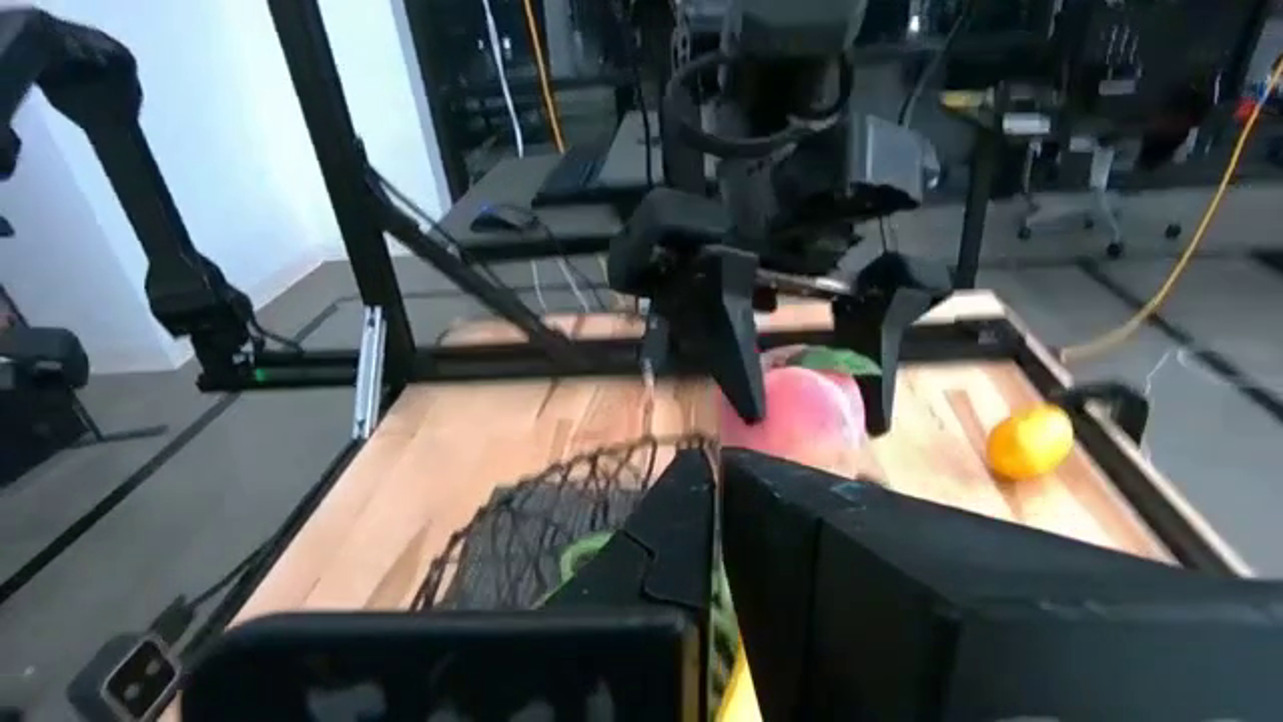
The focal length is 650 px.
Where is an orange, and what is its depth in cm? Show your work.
Pixel: (1029, 442)
Endpoints: (987, 461), (1070, 428)
Size in the image = √((1070 - 987)² + (461 - 428)²) = 89 px
Actual size ≈ 7.4 cm
Depth = focal length · actual size / size in the image = 650 · 7.4 / 89 = 54.0 cm
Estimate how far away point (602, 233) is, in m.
1.098
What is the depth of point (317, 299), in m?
3.411
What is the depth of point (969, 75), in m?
3.413
